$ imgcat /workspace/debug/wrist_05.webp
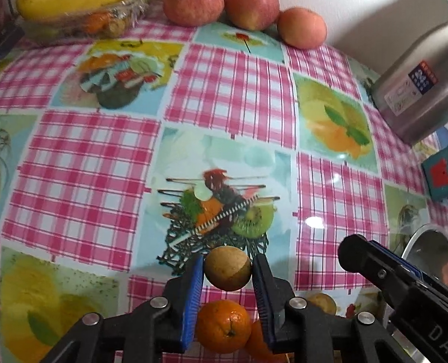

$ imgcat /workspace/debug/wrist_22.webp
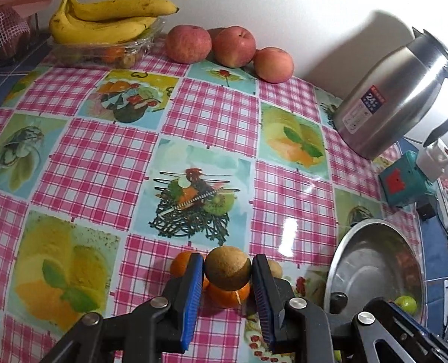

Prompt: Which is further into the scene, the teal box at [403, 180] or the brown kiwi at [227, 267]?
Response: The teal box

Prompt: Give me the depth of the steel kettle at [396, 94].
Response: 26.4 cm

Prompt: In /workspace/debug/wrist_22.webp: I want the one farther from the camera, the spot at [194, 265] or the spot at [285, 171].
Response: The spot at [285, 171]

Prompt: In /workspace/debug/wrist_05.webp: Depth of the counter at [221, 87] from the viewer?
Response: 21.3 cm

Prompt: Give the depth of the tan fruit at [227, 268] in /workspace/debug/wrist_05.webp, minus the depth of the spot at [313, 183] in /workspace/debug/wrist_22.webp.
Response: -19.1 cm

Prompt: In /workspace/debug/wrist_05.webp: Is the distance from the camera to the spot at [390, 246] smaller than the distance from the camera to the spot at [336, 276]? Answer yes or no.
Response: No

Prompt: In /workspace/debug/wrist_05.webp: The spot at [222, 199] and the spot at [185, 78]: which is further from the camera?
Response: The spot at [185, 78]

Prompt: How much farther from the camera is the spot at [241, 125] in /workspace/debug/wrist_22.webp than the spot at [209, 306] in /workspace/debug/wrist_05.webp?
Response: 18.6 cm

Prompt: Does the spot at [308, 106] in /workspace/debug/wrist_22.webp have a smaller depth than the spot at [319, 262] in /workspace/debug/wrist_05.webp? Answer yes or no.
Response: No

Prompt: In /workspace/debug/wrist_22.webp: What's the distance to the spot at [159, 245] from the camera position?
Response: 20.7 cm

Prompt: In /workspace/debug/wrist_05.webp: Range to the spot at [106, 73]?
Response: 19.1 cm

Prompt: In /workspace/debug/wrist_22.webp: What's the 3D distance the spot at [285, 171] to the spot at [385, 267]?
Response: 22.2 cm

